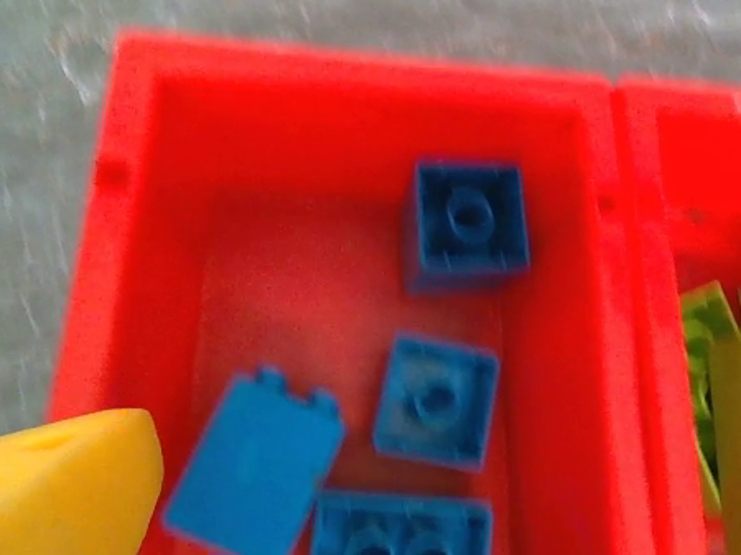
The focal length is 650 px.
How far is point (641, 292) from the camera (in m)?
0.150
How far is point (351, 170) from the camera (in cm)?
19.9
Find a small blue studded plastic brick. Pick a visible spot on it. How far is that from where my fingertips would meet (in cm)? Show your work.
Where the fingertips would meet: at (471, 440), depth: about 9.4 cm
Small blue studded plastic brick: at (440, 384), depth: about 18.9 cm
Forward = object depth - fingertip depth = 18.9 - 9.4 = 9.5 cm
Right of the fingertips: about -0.8 cm
Down from the fingertips: about 1.9 cm
Straight-line distance = sqrt(forward^2 + right^2 + down^2) = sqrt(9.5^2 + (-0.8)^2 + 1.9^2) = 9.7 cm
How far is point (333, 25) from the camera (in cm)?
24.5
